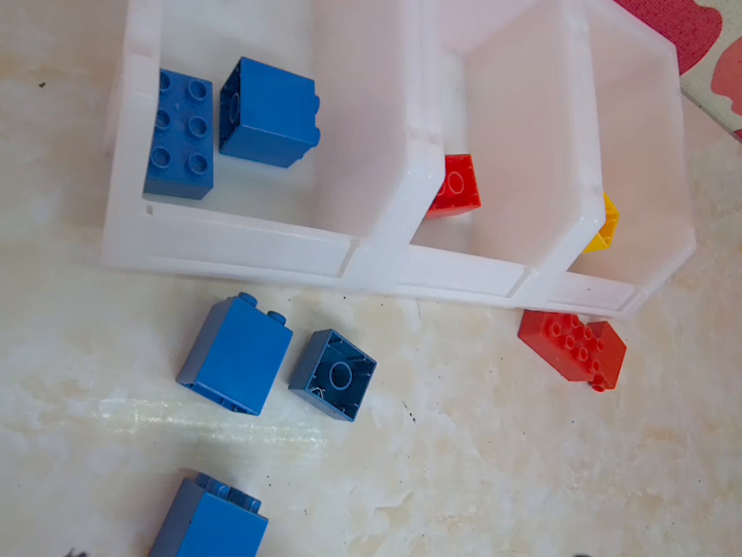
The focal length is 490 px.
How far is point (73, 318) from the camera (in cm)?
20.2
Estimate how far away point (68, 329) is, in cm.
20.1
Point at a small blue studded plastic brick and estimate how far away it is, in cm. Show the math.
Location: (333, 371)
Edges: (301, 356), (365, 391)
Apparent size = √((365 - 301)² + (391 - 356)²) = 73 px
Actual size ≈ 3.7 cm
Distance = focal length × actual size / apparent size = 490 × 3.7 / 73 = 24.8 cm
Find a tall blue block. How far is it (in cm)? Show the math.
Location: (232, 366)
Edges: (215, 401), (260, 311)
Apparent size = √((260 - 215)² + (401 - 311)²) = 101 px
Actual size ≈ 4.0 cm
Distance = focal length × actual size / apparent size = 490 × 4.0 / 101 = 19.4 cm
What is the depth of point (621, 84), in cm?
35.7
